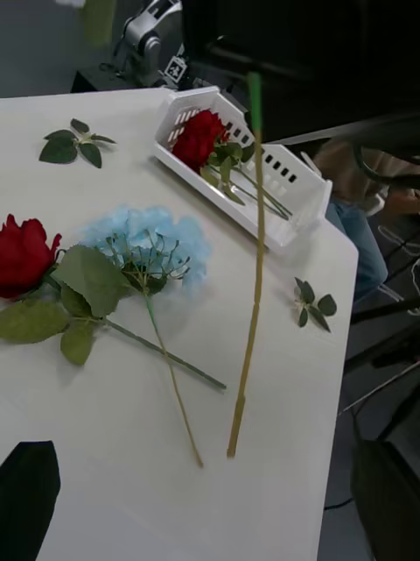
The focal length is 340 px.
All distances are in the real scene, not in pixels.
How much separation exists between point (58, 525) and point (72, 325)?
0.579ft

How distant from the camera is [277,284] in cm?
64.6

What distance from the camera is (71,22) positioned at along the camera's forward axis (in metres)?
2.950

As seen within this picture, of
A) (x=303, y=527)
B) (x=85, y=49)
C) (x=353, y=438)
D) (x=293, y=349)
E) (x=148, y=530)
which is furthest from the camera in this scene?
(x=85, y=49)

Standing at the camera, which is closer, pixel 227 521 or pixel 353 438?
pixel 227 521

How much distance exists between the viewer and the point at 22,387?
31.3 centimetres

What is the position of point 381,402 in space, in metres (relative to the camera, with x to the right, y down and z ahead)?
(0.938, 0.659, 1.838)

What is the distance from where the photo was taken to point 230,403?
42.4cm

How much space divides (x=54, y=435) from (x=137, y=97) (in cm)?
79.7

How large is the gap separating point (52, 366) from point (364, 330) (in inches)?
90.30

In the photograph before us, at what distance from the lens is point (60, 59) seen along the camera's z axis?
8.054 ft

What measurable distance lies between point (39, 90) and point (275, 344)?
2301 millimetres

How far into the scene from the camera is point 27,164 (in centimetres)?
49.4

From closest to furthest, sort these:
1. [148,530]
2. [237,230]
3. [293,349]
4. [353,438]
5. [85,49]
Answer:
[148,530] → [293,349] → [237,230] → [353,438] → [85,49]

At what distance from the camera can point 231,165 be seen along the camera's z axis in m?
0.802

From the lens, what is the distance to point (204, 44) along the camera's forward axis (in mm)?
127

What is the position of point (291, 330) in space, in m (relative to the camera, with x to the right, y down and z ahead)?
(0.142, 0.085, 0.581)

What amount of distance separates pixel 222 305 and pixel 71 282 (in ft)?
0.799

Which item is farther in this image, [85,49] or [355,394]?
[85,49]

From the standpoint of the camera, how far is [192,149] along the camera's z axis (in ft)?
2.168

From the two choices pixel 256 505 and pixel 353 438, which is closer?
pixel 256 505

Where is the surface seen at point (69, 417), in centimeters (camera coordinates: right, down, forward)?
(-12.9, 12.8, 31.8)

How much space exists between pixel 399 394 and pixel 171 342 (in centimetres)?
201.3
